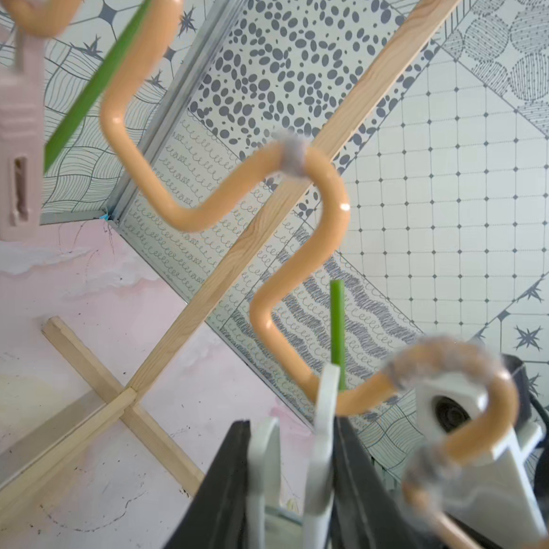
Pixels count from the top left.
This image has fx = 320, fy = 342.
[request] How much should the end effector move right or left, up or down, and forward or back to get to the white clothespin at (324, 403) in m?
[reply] 0.010 m to the right, 0.016 m up, 0.002 m back.
